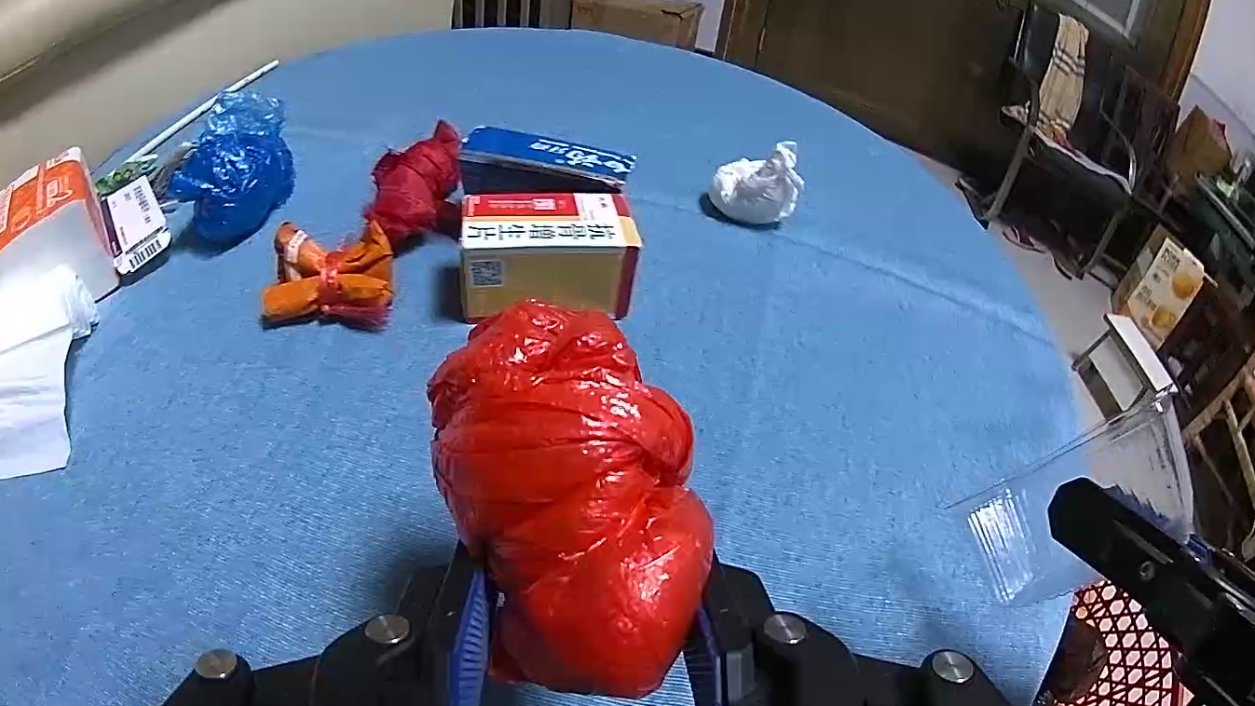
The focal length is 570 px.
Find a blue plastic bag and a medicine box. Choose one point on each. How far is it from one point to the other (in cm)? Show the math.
Blue plastic bag: at (238, 169), depth ≈ 28.1 cm
Medicine box: at (546, 254), depth ≈ 25.0 cm
Offset in the image plane ≈ 19.9 cm
Depth offset = 28.1 − 25.0 = 3.1 cm
Total distance = √(offset in the image plane² + depth offset²) = √(19.9² + 3.1²) = 20.1 cm
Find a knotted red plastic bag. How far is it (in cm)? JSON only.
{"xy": [568, 492], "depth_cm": 8.7}
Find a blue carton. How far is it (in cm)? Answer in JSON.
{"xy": [546, 159], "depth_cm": 28.1}
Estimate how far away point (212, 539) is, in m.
0.185
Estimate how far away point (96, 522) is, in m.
0.178
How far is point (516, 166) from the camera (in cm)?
28.1
